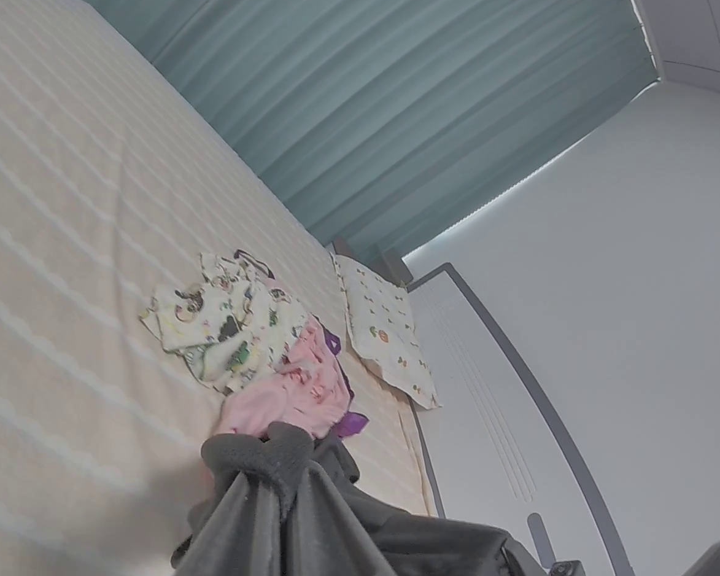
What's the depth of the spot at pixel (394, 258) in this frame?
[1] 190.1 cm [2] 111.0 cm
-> [1] 190.1 cm
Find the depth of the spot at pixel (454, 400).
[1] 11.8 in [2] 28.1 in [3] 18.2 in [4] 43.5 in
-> [4] 43.5 in
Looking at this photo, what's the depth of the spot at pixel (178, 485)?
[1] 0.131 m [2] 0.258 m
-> [2] 0.258 m
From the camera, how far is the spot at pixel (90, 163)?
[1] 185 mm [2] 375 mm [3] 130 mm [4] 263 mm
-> [2] 375 mm
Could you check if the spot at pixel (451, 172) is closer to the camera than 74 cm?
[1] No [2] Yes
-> [1] No
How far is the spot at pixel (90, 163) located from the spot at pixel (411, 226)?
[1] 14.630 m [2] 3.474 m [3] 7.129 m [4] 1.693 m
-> [4] 1.693 m
